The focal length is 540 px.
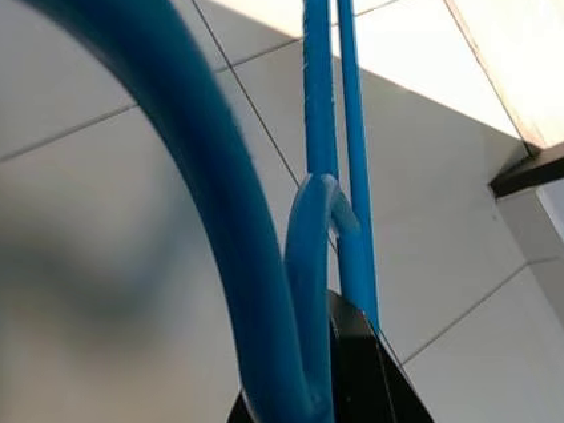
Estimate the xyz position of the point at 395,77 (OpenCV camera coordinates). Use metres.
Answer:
(0.198, -0.234, 0.962)

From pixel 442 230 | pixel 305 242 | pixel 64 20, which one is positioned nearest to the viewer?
pixel 64 20

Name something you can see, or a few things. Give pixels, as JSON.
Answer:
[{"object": "blue plastic hanger", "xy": [190, 150]}]

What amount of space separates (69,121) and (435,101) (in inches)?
24.37

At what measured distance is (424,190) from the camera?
931 millimetres

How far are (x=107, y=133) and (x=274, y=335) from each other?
771mm

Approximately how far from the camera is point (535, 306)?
94.5cm

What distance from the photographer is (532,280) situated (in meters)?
0.955

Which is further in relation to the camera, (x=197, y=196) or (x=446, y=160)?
(x=446, y=160)

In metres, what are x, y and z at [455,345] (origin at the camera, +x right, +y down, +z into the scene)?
(0.284, 0.220, 0.880)

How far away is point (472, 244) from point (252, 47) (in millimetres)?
503

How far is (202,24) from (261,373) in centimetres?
87.4

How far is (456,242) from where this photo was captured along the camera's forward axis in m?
0.931

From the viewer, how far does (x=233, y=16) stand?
0.887 metres

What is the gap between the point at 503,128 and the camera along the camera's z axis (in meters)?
1.020

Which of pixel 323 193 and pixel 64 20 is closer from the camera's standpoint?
pixel 64 20

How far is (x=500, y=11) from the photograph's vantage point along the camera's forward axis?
109.1cm

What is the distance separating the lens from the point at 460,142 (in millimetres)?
977
